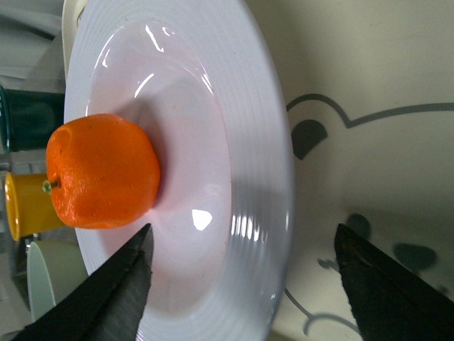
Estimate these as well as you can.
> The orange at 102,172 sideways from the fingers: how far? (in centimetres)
6.8 centimetres left or so.
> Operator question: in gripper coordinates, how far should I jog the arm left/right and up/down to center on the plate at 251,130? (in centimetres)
Move 0.5 centimetres right and 2.9 centimetres up.
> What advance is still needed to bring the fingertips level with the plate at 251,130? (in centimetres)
1.8 centimetres.
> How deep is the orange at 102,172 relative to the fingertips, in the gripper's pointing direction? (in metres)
The orange at 102,172: 0.061 metres.
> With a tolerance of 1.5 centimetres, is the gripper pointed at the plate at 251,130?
No.
